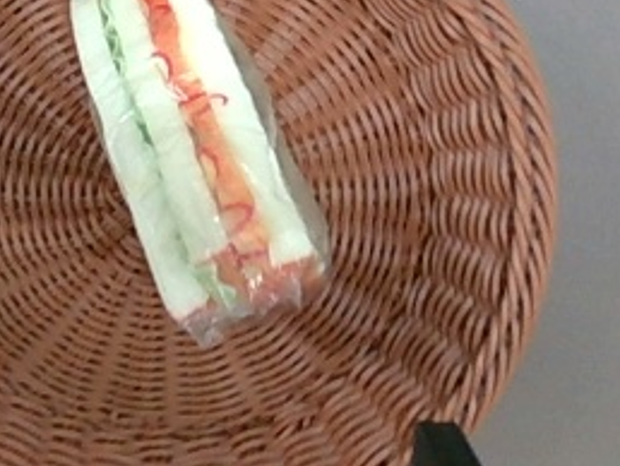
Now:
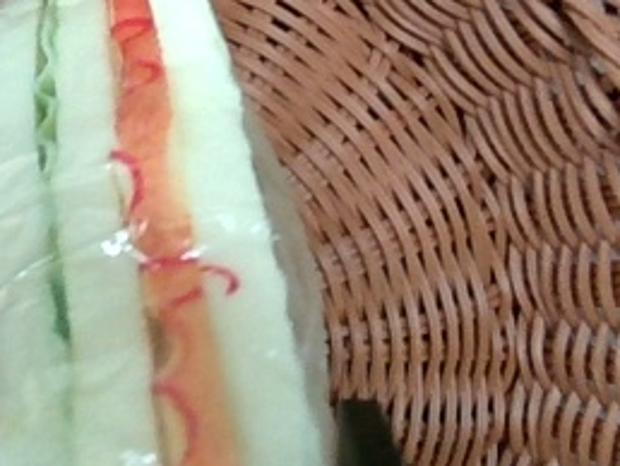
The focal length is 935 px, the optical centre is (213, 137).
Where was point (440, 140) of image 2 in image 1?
[350, 17]
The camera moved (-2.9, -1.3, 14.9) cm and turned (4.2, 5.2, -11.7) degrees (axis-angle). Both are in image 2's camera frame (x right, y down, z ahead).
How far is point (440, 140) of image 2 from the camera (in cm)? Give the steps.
Same point in image 1: (350, 17)
Lens distortion: small
With the camera's turn undone = (350, 17) rotated by (-4.2, -5.2, 11.7) degrees = (278, 108)
Shift in x = 278 - 440 = -162 px
Pixels from centre = 278 - 213 = 65 px
Depth = (focal length * move right - pixels from centre * move ahead) / shift = (935 * (-2.9) - 65 * 14.9) / (-162) = (-2711.5 - 968.5) / (-162) = -3680 / (-162) = 22.7 cm
